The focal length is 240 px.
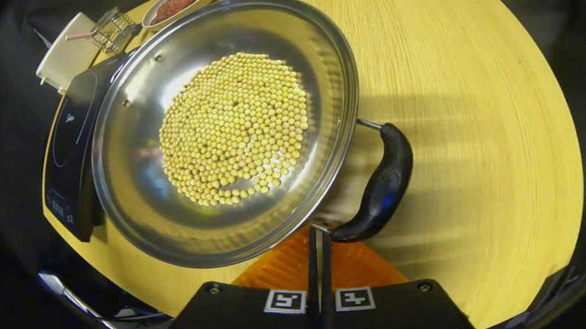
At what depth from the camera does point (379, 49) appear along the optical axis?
8.41 inches

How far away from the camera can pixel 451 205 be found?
0.534 ft

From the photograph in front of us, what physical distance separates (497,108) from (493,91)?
2.5 centimetres

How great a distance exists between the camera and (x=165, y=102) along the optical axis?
0.764 ft

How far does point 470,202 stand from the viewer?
15.7cm

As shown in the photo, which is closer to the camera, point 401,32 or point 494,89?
point 494,89

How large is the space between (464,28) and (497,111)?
0.476ft

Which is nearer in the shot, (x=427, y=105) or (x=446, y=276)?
(x=446, y=276)

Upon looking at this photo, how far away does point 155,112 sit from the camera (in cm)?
23.2

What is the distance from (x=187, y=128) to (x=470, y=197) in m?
0.282

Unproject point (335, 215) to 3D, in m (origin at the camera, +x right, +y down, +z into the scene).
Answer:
(0.034, 0.048, 0.184)

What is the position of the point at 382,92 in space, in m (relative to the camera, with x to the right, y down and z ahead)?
(0.088, -0.079, 0.202)

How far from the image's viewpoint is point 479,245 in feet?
0.479

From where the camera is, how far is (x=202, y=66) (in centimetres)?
22.8

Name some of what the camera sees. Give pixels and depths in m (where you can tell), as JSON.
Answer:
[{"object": "wire basket", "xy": [112, 28]}, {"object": "black induction cooktop", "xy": [69, 135]}, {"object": "steel pot", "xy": [133, 113], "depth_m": 0.222}, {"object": "white toaster", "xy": [66, 52]}]

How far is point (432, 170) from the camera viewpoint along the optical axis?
17.4 cm

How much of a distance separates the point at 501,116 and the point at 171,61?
0.382 meters

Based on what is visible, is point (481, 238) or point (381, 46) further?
point (381, 46)
